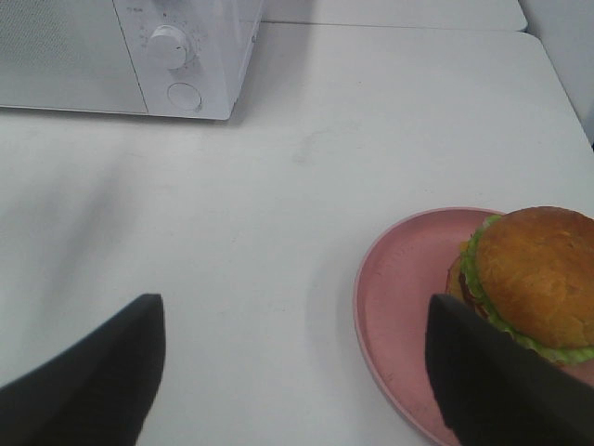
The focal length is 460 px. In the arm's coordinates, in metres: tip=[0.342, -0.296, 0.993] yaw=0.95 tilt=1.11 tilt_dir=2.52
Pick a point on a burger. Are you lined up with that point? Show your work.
Burger: at (533, 279)
Going straight down, the gripper lands: below the image
Gap right in the image ≈ 0.174 m
Gap up in the image ≈ 0.127 m
Image right, in the arm's axes = (cos(yaw), sin(yaw)) = (cos(0.95), sin(0.95)) = (0.582, 0.813)
Image up, in the arm's axes = (-sin(yaw), cos(yaw)) = (-0.813, 0.582)
Move = gap right * image right + gap up * image up = 0.174 * (0.582, 0.813) + 0.127 * (-0.813, 0.582) = (-0.002, 0.215) m
New position = tip + move = (0.342, -0.296) + (-0.002, 0.215) = (0.340, -0.081) m
Distance to move = sqrt((-0.002)^2 + 0.215^2) = 0.215 m
Lined up (within 0.02 m)? 0.215 >= 0.02, so no
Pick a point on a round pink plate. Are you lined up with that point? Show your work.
Round pink plate: at (408, 298)
Going straight down, the gripper lands: below the image
Gap right in the image ≈ 0.097 m
Gap up in the image ≈ 0.142 m
Image right, in the arm's axes = (cos(yaw), sin(yaw)) = (cos(0.95), sin(0.95)) = (0.582, 0.813)
Image up, in the arm's axes = (-sin(yaw), cos(yaw)) = (-0.813, 0.582)
Move = gap right * image right + gap up * image up = 0.097 * (0.582, 0.813) + 0.142 * (-0.813, 0.582) = (-0.059, 0.162) m
New position = tip + move = (0.342, -0.296) + (-0.059, 0.162) = (0.283, -0.134) m
Distance to move = sqrt((-0.059)^2 + 0.162^2) = 0.172 m
Lined up (within 0.02 m)? 0.172 >= 0.02, so no
